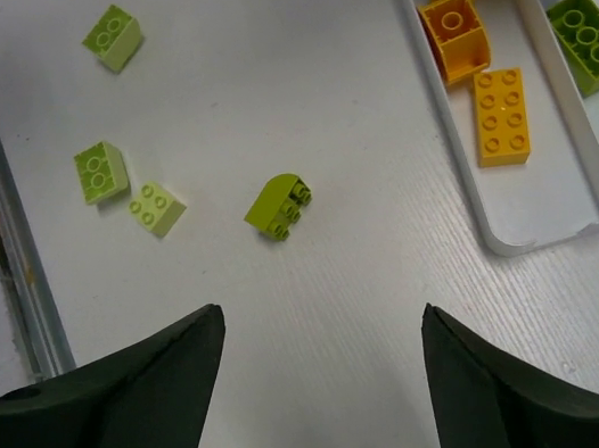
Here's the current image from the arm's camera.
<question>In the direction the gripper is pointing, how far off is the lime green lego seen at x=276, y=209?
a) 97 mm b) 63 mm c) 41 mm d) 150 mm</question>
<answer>d) 150 mm</answer>
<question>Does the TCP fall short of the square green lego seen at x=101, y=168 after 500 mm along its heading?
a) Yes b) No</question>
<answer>b) No</answer>
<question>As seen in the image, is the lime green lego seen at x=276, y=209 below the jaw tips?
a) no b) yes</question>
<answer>a) no</answer>
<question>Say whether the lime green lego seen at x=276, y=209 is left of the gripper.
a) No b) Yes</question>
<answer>b) Yes</answer>
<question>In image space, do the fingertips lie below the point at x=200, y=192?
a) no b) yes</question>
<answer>b) yes</answer>
